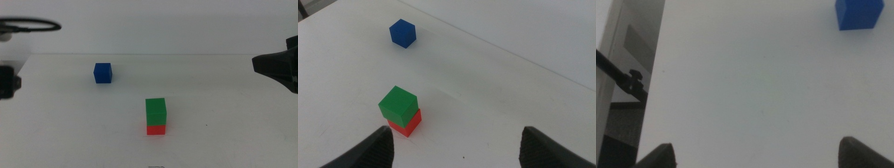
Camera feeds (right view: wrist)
The Euclidean distance from the blue cube at column 859, row 6 to point column 816, row 28 measures 7.4 cm.
From the lens, point column 885, row 85 is about 35.8 cm away.
Of point column 690, row 98 and point column 892, row 148, the one sitting further away is point column 690, row 98.
From the lens, the blue cube at column 859, row 6 is about 35.8 cm away.
Along the camera's viewing axis, point column 816, row 28 is 41.7 cm out.
Measured from the camera, point column 679, row 158 is 36.0 cm away.
